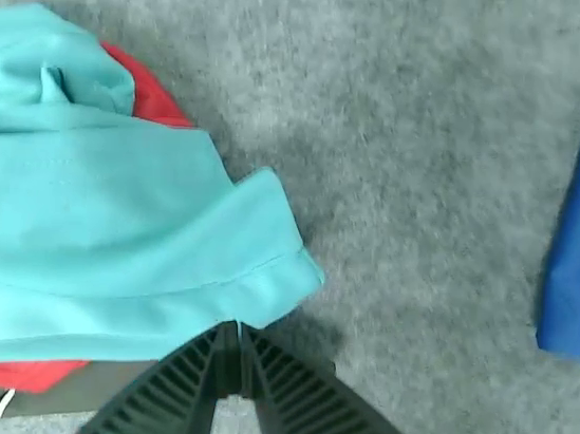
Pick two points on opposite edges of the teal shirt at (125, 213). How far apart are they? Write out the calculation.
Actual size ≈ 11.8 cm
Edge pixels: (123, 66), (127, 360)
Size in the image = √((127 - 123)² + (360 - 66)²) = 294 px
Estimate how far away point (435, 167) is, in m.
0.24
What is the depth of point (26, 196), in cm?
15.1
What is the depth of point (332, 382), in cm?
10.3
